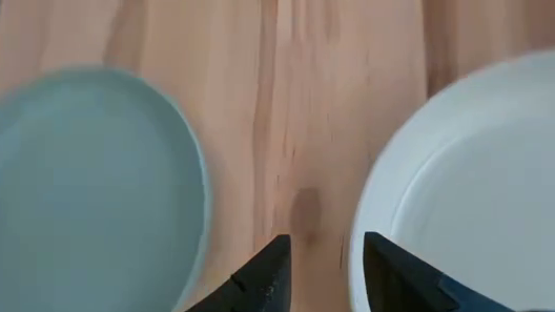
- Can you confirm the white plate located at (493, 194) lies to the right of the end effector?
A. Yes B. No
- A. Yes
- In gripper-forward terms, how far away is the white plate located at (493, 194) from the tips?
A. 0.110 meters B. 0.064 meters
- B. 0.064 meters
